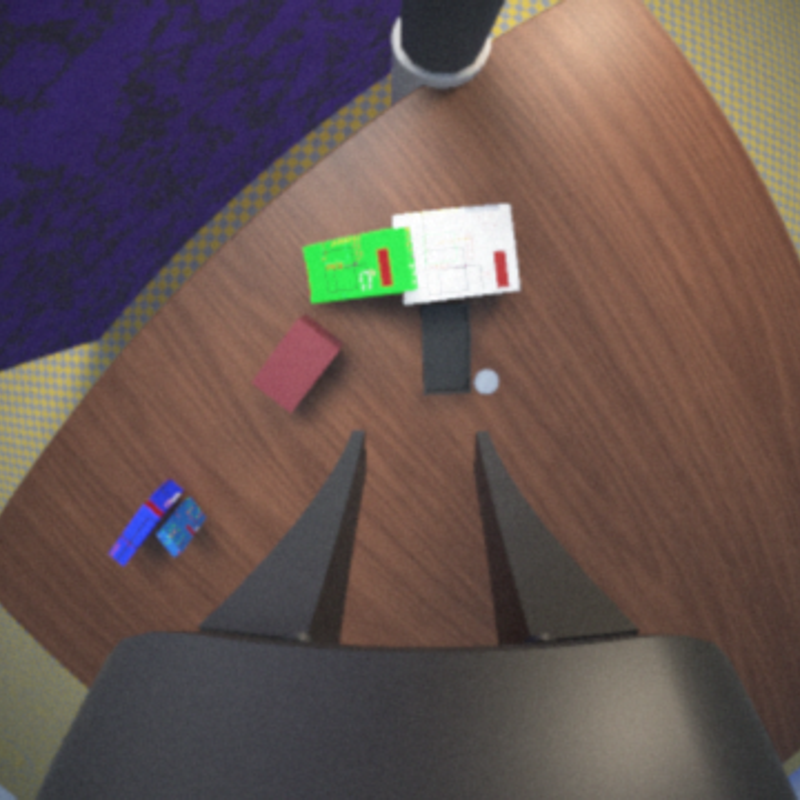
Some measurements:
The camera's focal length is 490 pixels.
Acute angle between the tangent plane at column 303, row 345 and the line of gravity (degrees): 90 degrees
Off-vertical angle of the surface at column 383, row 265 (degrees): 59 degrees
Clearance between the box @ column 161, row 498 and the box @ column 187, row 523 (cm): 0.8 cm
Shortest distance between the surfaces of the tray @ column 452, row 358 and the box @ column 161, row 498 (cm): 27.7 cm
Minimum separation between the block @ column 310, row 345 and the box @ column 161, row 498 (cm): 16.2 cm
